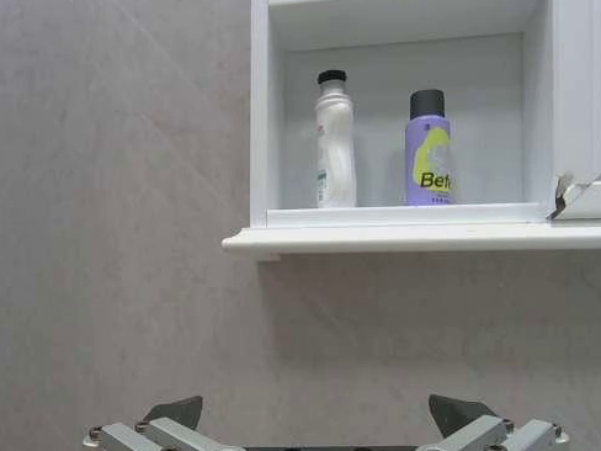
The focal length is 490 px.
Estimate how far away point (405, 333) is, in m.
0.544
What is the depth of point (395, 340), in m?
0.546
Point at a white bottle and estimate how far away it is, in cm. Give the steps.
Position in the image: (336, 187)
Edges: (318, 139), (353, 138)
Apparent size = √((353 - 318)² + (139 - 138)²) = 35 px
Real size ≈ 3.5 cm
Distance from the camera = focal length × real size / apparent size = 490 × 3.5 / 35 = 49.0 cm
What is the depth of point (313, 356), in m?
0.564
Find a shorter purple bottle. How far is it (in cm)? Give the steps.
Position in the image: (427, 139)
Edges: (406, 148), (449, 147)
Apparent size = √((449 - 406)² + (148 - 147)²) = 43 px
Real size ≈ 4.1 cm
Distance from the camera = focal length × real size / apparent size = 490 × 4.1 / 43 = 46.7 cm
